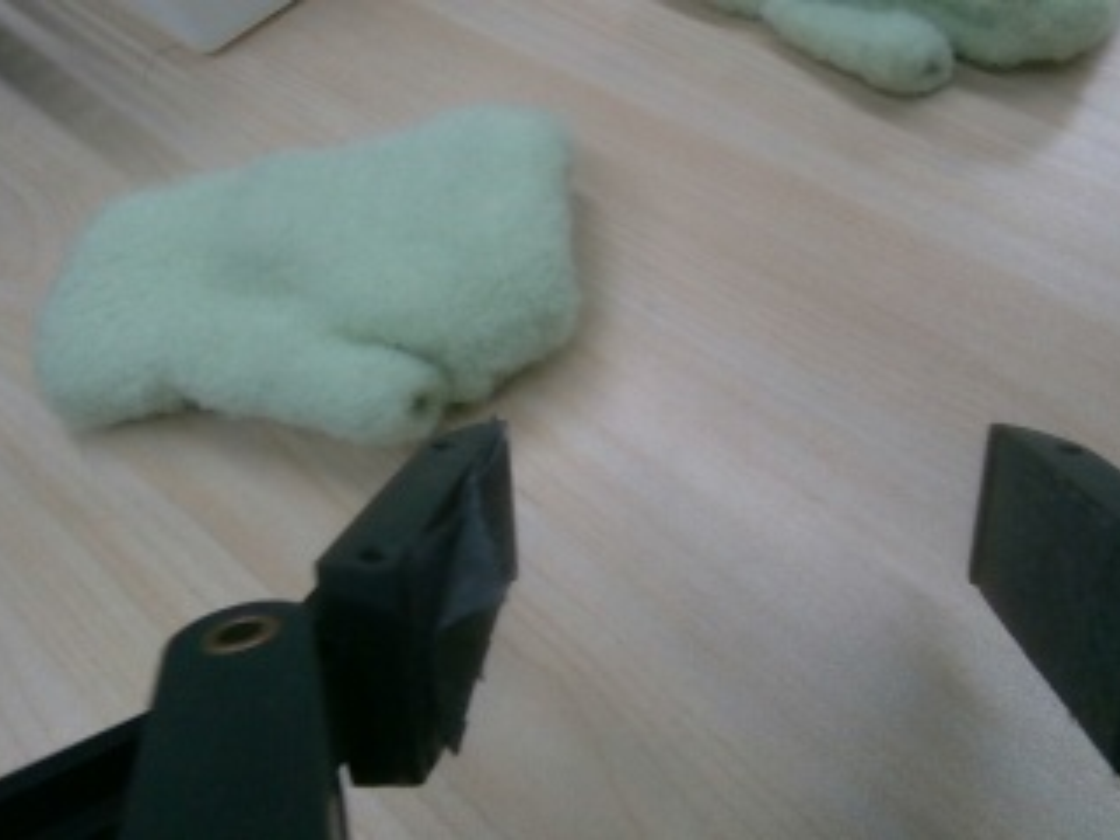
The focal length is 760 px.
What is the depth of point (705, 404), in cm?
14.9
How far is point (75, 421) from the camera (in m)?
0.16
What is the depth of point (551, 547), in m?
0.14
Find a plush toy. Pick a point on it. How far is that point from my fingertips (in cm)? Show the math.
Where the fingertips would meet: pixel (734, 464), depth ≈ 11.2 cm
Plush toy: pixel (323, 288), depth ≈ 14.6 cm
Ahead = object depth - fingertip depth = 14.6 - 11.2 = 3.4 cm
Right of the fingertips ≈ -7.6 cm
Down from the fingertips ≈ -3.2 cm
Straight-line distance = √(ahead² + right² + down²) = √(3.4² + (-7.6)² + (-3.2)²) = 8.9 cm
